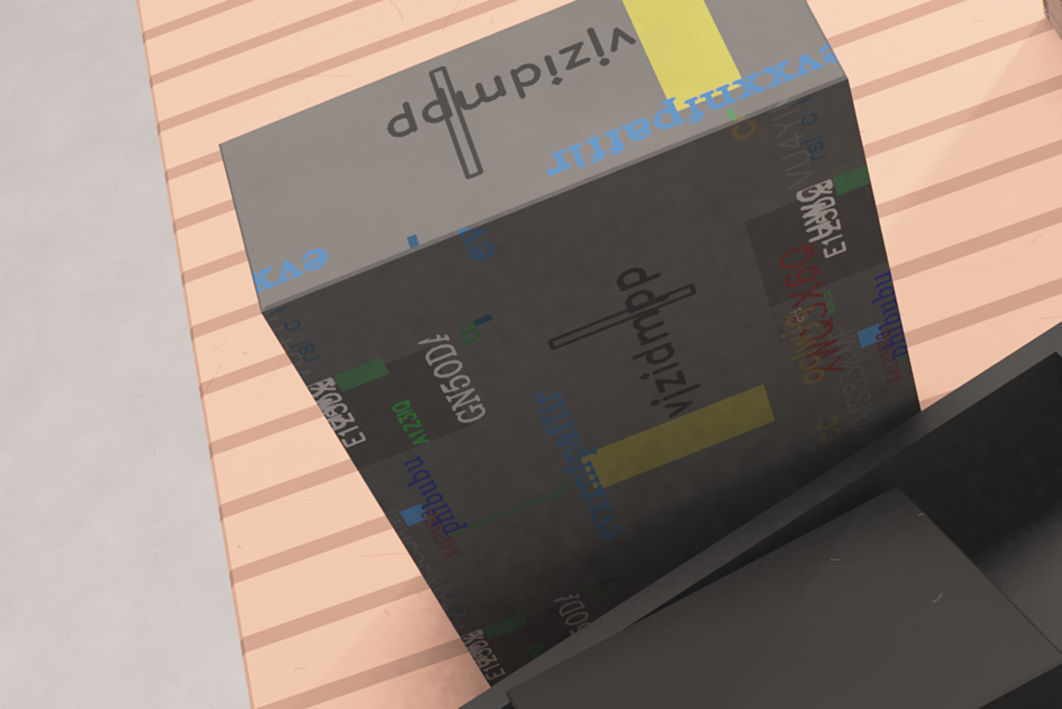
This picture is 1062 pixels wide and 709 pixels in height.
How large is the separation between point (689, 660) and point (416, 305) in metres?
0.14

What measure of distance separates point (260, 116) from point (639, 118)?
15.49 inches

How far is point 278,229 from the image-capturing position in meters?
0.58

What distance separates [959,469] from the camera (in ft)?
2.25

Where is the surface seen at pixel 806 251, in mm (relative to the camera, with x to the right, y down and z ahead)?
(77, -29, 605)

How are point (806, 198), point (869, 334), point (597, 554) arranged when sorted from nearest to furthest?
1. point (806, 198)
2. point (869, 334)
3. point (597, 554)

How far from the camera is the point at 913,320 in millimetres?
779

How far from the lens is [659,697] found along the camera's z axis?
616 mm

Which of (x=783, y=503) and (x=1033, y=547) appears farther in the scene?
(x=1033, y=547)

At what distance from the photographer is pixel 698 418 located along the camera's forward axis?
650 millimetres

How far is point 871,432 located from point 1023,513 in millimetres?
74

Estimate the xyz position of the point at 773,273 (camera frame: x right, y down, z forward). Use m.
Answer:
(0.068, -0.023, 0.608)

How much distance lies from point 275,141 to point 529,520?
14.7 centimetres

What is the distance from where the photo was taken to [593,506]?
670 millimetres

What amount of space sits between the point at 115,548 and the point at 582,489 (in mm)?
1311

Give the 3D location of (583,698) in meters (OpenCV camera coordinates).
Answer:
(0.015, 0.100, 0.626)

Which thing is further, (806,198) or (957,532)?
(957,532)

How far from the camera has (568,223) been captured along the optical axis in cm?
57.0

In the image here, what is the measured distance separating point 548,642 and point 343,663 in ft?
0.27

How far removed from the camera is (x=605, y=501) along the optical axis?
67.0cm

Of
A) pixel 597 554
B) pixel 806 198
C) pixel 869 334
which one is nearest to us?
pixel 806 198

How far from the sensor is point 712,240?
0.59 metres

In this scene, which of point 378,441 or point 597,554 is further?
point 597,554
